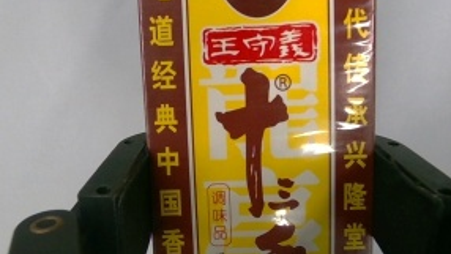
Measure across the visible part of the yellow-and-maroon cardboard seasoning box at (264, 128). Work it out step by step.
True span ≈ 5.4 cm
Opposite edges: (147, 128), (372, 128)
Span in the image = 372 − 147 = 225 px
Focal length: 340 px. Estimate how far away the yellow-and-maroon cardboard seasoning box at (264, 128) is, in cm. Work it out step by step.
Distance from the camera = focal length × true span ÷ span in the image = 340 × 5.4 ÷ 225 = 8.2 cm
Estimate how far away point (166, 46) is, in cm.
8.0
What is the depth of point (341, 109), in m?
0.081
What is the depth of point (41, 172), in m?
0.210
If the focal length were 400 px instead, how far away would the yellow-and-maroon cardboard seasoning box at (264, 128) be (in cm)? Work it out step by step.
Distance from the camera = focal length × true span ÷ span in the image = 400 × 5.4 ÷ 225 = 9.6 cm
